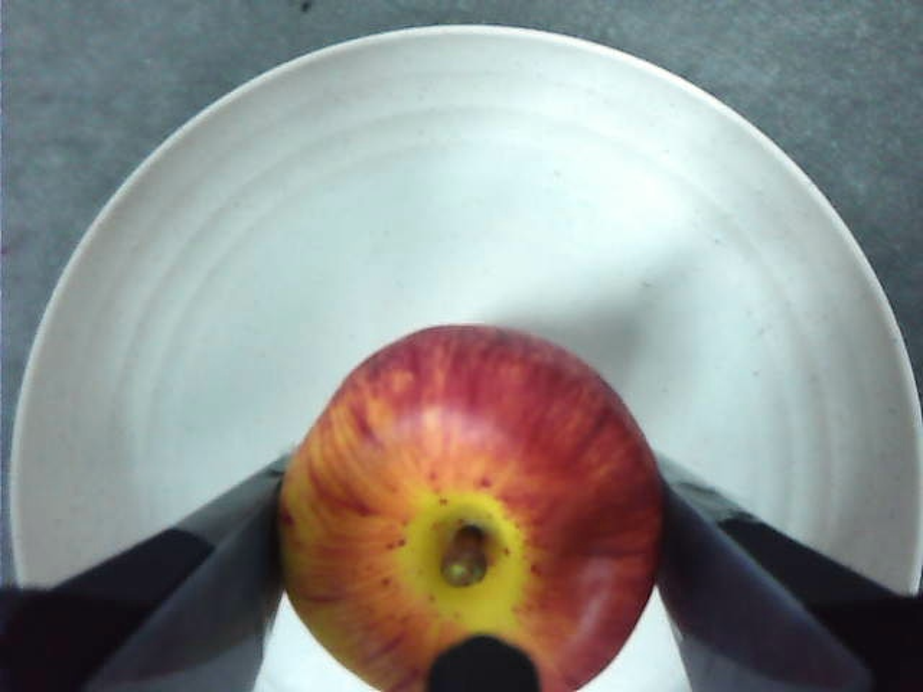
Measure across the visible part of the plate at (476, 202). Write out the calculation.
Physical span ≈ 19.3 cm
Edges: (49, 304), (888, 308)
Span in pixels = sqrt((888 - 49)^2 + (308 - 304)^2) = 839 px
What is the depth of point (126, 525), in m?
0.164
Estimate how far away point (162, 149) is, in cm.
16.0
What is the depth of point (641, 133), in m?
0.155
